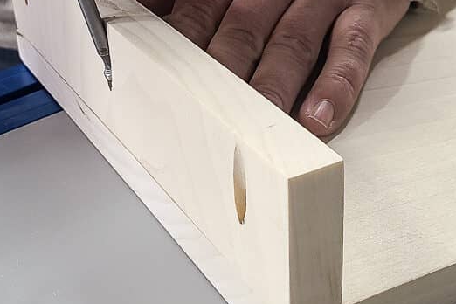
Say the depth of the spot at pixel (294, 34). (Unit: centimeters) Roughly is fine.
Looks like 61 cm.
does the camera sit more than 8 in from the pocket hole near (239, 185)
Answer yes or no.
Yes
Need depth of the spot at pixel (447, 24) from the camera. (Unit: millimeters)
About 659 mm.
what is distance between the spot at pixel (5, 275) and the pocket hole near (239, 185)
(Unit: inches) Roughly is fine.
Estimated: 4 in.
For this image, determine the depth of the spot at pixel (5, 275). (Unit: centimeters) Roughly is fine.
Looks like 54 cm.
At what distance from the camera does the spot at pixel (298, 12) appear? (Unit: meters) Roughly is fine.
0.63 m from the camera.
